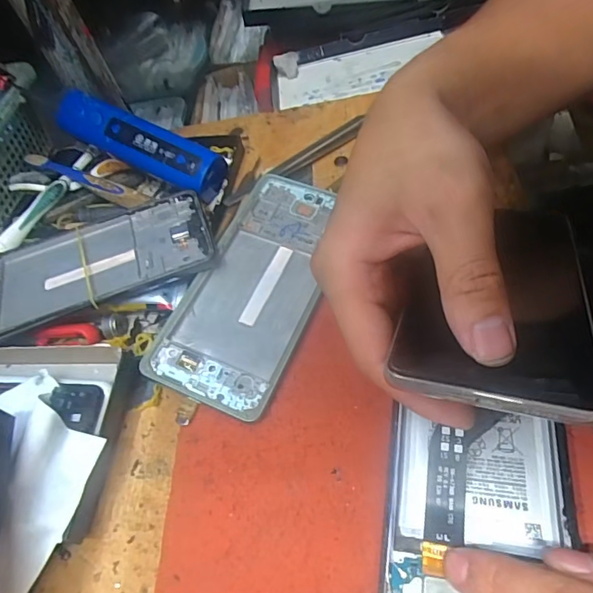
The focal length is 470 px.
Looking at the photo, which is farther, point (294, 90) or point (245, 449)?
point (294, 90)

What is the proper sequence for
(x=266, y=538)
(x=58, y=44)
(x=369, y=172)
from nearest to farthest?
(x=369, y=172) < (x=266, y=538) < (x=58, y=44)

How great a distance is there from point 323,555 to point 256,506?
3.8 cm

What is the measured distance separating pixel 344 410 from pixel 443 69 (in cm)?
17.3

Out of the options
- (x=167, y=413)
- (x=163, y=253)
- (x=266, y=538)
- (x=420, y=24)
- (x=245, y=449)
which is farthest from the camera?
(x=420, y=24)

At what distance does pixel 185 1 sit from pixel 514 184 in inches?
24.42

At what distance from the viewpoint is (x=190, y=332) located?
273mm

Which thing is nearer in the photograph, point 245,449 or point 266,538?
point 266,538

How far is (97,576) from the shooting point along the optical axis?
0.225 metres

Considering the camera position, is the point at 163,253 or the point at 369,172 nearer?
the point at 369,172

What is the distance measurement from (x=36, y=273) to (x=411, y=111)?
0.823ft

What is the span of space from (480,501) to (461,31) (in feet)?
0.735

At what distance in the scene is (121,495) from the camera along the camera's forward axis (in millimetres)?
245

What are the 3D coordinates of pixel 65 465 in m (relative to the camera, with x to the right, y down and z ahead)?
(-0.111, 0.081, 0.225)

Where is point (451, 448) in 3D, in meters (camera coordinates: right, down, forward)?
(0.068, 0.067, 0.205)

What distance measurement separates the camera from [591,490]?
0.653ft

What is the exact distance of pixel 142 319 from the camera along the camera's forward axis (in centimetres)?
30.5

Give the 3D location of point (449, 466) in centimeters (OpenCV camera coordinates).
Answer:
(6.7, 7.4, 20.4)

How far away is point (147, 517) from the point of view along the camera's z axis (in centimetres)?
23.7

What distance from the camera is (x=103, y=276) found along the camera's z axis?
29.3cm

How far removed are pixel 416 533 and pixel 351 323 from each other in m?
0.094

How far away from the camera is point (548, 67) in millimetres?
250

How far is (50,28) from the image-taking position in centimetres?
32.5
